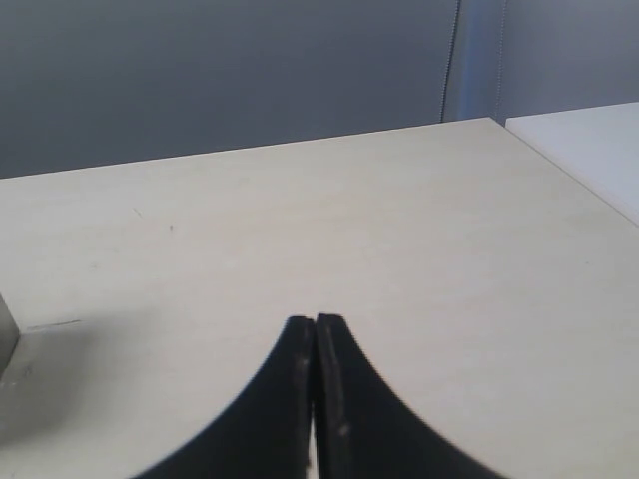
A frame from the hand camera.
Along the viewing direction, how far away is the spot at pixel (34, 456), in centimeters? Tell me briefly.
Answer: Looking through the camera, the spot at pixel (34, 456) is about 30 cm away.
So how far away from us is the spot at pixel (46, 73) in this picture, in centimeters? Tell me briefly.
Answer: The spot at pixel (46, 73) has a depth from the camera of 81 cm.
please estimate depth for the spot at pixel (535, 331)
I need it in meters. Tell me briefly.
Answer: In camera coordinates, the spot at pixel (535, 331) has a depth of 0.36 m.
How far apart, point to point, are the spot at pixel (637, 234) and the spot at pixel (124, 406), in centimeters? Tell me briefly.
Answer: Straight-line distance, the spot at pixel (637, 234) to the spot at pixel (124, 406): 45 cm.
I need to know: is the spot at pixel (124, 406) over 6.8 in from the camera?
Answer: yep
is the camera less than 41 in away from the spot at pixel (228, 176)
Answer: yep
